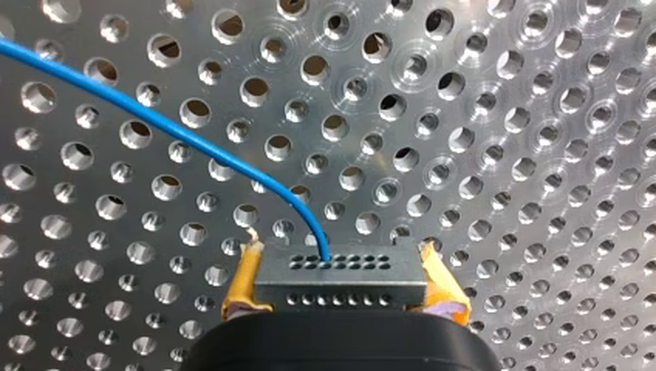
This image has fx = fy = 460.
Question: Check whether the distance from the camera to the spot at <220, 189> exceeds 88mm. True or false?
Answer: true

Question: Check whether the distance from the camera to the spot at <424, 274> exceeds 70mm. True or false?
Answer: true

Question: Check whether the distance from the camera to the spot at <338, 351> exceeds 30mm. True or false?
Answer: true

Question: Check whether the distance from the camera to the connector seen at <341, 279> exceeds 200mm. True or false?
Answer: false

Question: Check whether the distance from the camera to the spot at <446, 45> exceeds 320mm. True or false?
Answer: false

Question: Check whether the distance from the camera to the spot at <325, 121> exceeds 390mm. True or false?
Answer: false

